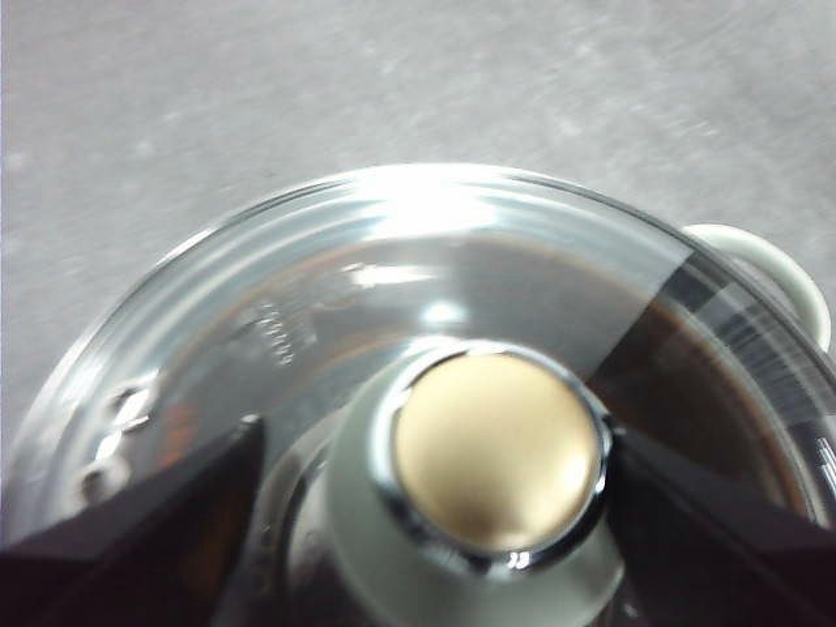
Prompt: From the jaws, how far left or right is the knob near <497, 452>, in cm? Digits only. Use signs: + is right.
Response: +1.3

